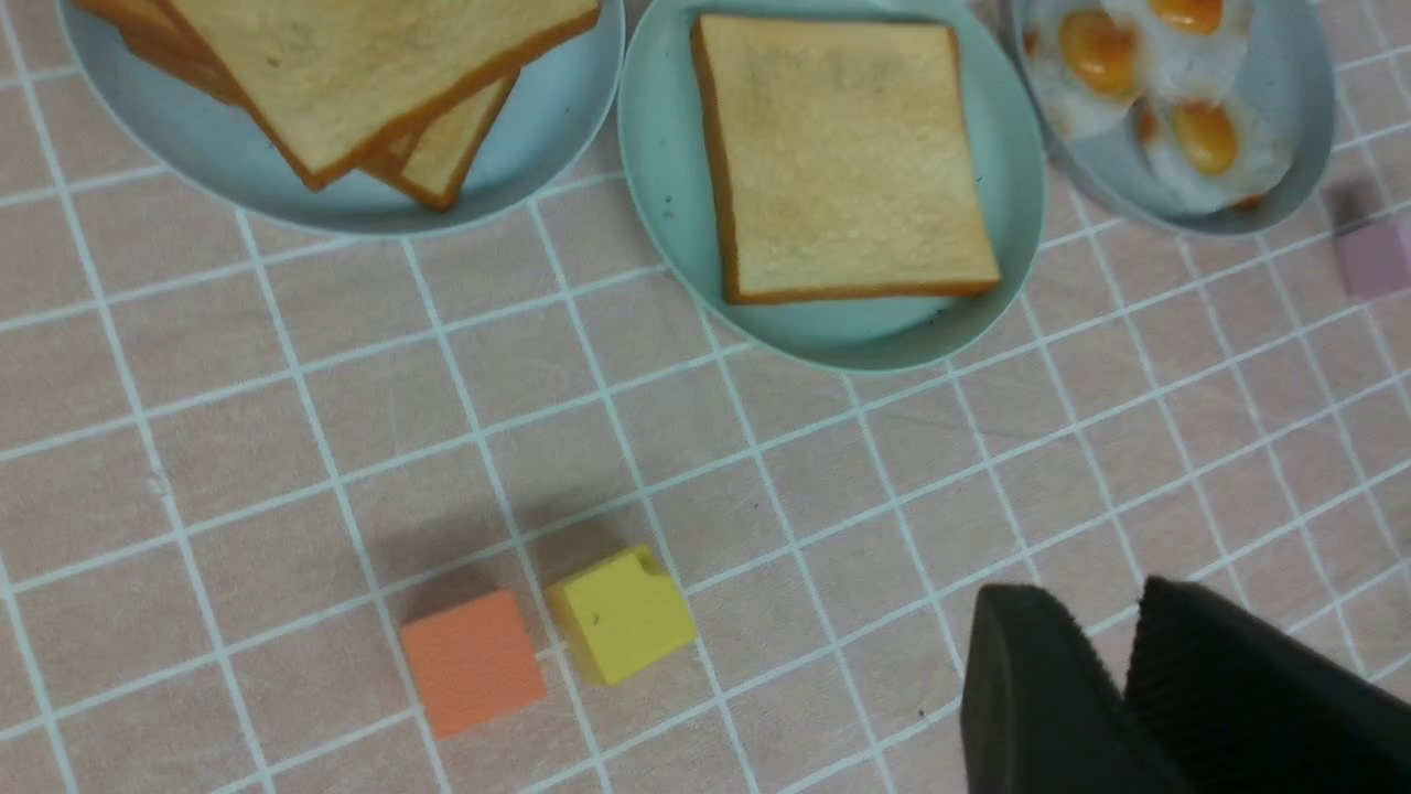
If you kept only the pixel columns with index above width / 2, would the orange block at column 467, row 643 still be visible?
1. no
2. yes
1. no
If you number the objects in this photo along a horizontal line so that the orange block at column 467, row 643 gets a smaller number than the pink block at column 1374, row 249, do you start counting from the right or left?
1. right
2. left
2. left
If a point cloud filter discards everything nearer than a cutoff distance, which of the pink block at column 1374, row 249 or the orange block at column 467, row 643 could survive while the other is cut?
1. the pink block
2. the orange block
1. the pink block
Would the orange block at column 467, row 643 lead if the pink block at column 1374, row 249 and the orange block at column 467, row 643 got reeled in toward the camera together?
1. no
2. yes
2. yes
